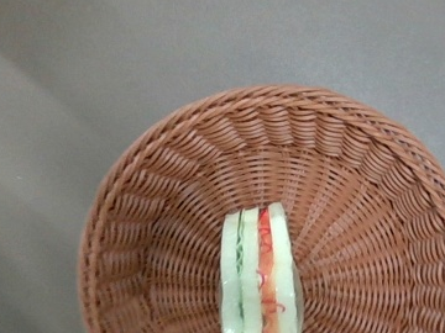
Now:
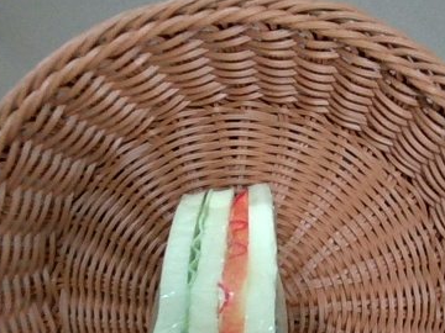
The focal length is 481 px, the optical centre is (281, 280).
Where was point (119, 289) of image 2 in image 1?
[189, 280]
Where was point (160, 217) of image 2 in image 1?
[211, 230]
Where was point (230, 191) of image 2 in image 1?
[256, 209]
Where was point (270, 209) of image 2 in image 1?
[283, 218]
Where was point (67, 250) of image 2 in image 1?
[152, 259]
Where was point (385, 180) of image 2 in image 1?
[359, 188]
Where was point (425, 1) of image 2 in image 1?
[374, 61]
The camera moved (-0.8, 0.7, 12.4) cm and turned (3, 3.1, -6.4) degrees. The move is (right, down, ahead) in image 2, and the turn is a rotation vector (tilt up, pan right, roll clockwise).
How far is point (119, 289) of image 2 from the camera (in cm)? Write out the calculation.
Same point in image 1: (189, 280)
Lens distortion: small
Corrected for the turn = (189, 280) rotated by (-3, -3.1, 6.4) degrees = (161, 293)
Shift in x = 161 − 119 = 42 px
Pixels from centre = 161 − 281 = -120 px
Depth = (focal length × move right − pixels from centre × move ahead) ÷ shift = (481 × (-0.8) − (-120) × 12.4) ÷ 42 = (-384.8 − (-1488)) ÷ 42 = 1103.2 ÷ 42 = 26.3 cm
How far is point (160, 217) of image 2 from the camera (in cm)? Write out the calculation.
Same point in image 1: (211, 230)
Lens distortion: small
Corrected for the turn = (211, 230) rotated by (-3, -3.1, 6.4) degrees = (189, 246)
Shift in x = 189 − 160 = 29 px
Pixels from centre = 189 − 281 = -92 px
Depth = (focal length × move right − pixels from centre × move ahead) ÷ shift = (481 × (-0.8) − (-92) × 12.4) ÷ 29 = (-384.8 − (-1140.8)) ÷ 29 = 756 ÷ 29 = 26.1 cm
